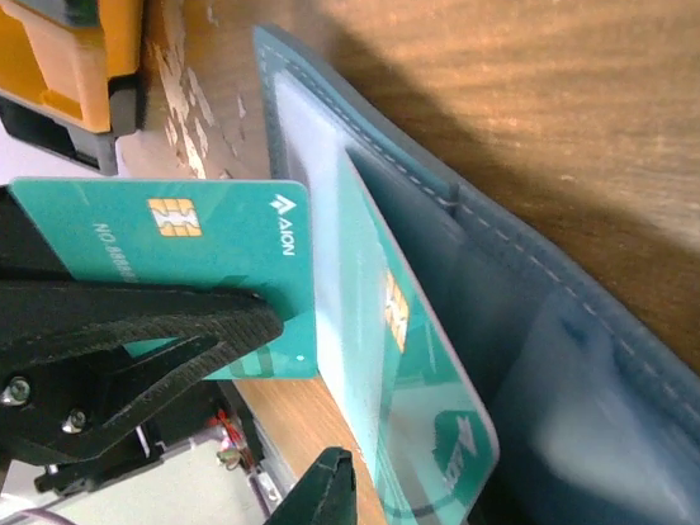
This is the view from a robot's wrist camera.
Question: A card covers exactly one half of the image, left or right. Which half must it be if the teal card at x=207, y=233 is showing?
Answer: Right.

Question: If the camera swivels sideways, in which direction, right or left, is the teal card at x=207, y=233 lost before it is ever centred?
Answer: Right.

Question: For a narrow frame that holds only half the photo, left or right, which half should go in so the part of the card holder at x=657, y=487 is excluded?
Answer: Left.

